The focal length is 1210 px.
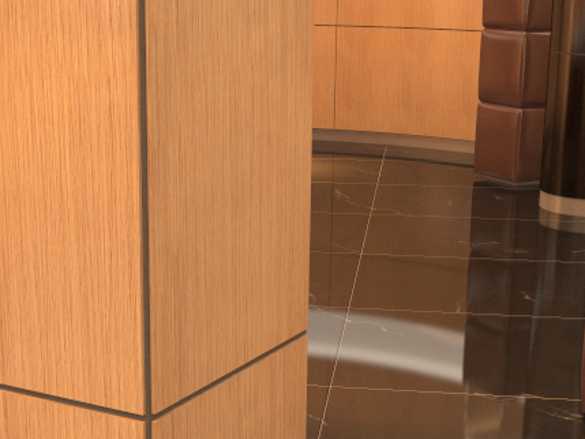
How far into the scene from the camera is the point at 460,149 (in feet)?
31.3

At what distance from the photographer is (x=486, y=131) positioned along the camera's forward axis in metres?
8.23

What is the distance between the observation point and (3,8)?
1362mm

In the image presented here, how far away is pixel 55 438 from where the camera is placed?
56.9 inches

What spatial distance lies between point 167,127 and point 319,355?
3.28m

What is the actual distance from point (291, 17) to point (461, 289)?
4058 mm

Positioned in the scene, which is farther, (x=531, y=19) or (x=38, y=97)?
(x=531, y=19)

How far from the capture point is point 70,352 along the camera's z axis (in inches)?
55.4

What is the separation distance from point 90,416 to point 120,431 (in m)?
0.04

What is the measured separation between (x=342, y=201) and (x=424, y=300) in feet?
7.41

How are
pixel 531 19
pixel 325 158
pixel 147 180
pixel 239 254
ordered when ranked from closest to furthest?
pixel 147 180
pixel 239 254
pixel 531 19
pixel 325 158

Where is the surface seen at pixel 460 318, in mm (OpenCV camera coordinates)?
(700, 414, 5064)

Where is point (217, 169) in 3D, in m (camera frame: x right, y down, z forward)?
(-0.09, -0.06, 1.45)

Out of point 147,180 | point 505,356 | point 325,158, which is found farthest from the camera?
point 325,158

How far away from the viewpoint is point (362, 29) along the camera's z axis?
9.71m

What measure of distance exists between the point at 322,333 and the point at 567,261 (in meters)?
1.79

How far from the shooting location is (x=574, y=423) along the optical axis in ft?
12.9

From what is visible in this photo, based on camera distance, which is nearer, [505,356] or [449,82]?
[505,356]

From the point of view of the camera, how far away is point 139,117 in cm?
131

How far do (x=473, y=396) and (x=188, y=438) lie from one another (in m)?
2.82

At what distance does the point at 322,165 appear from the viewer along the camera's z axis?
881 centimetres

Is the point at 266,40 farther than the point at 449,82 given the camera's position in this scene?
No

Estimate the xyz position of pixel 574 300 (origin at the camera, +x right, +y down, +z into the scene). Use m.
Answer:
(1.24, 0.36, 5.36)
